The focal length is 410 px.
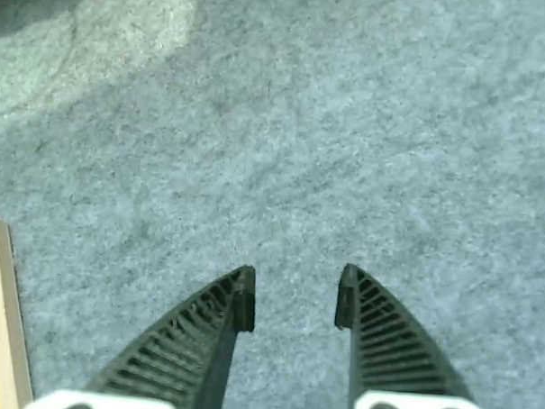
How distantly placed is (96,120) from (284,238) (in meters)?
0.12

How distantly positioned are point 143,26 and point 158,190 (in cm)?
10.3

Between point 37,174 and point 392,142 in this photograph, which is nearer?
point 392,142

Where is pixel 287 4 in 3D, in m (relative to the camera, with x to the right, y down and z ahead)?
(0.008, -0.104, 0.211)

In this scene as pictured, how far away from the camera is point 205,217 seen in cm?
18.3

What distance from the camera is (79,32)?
244 millimetres

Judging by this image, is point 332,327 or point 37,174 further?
point 37,174

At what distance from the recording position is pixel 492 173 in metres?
0.16

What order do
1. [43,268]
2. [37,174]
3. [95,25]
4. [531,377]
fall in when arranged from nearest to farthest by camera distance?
[531,377], [43,268], [37,174], [95,25]

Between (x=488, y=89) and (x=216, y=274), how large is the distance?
0.455ft

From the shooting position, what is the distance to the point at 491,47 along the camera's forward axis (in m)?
0.17

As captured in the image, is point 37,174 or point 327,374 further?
point 37,174

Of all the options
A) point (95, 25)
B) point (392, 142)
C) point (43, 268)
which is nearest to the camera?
point (392, 142)

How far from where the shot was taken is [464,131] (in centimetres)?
16.6

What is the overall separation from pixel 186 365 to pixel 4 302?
0.14 meters

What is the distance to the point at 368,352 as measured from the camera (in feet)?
0.29

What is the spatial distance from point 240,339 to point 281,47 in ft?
0.46

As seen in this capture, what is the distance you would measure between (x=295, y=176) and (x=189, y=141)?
0.06 m

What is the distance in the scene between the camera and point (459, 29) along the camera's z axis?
0.595 feet

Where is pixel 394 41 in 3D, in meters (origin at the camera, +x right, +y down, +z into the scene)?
(0.057, -0.076, 0.188)

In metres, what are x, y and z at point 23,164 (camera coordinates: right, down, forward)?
(-0.134, -0.022, 0.222)

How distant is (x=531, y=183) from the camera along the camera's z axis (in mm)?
153

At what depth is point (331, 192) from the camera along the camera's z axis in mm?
172
